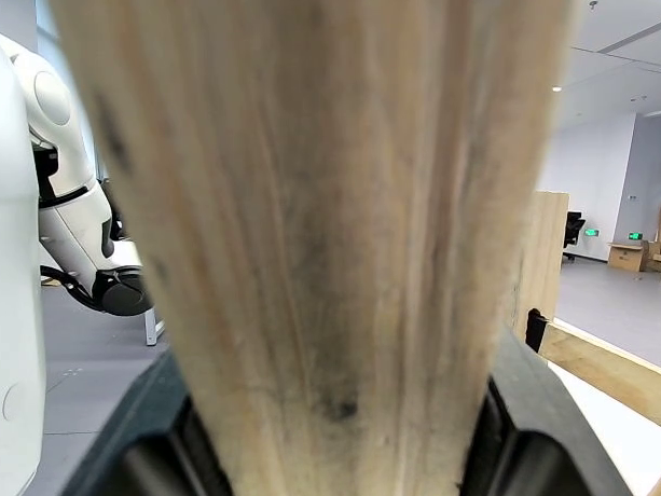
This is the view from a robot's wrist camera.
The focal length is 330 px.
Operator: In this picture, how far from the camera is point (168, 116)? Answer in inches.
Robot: 1.7
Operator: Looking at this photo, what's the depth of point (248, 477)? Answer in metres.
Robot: 0.063
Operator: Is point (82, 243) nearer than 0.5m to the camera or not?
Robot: yes
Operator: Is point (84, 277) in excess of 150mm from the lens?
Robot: yes
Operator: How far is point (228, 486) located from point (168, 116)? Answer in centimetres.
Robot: 6.7
